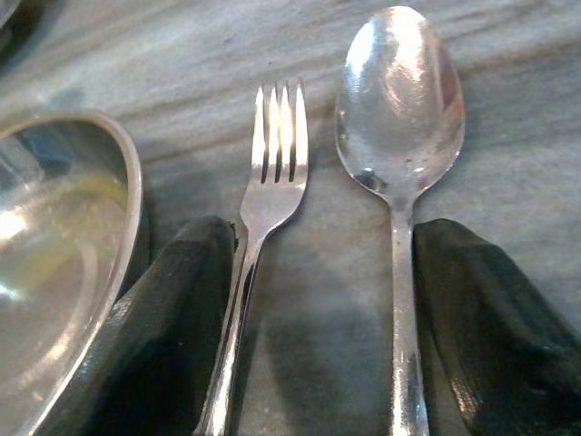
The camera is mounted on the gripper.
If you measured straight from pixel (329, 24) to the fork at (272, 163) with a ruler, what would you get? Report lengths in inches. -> 3.0 inches.
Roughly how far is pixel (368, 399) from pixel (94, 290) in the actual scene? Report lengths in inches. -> 3.9 inches.
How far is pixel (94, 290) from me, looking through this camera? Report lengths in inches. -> 5.1 inches.
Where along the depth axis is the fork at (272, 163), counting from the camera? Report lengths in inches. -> 5.0 inches.
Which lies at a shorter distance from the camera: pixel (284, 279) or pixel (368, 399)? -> Pixel (368, 399).
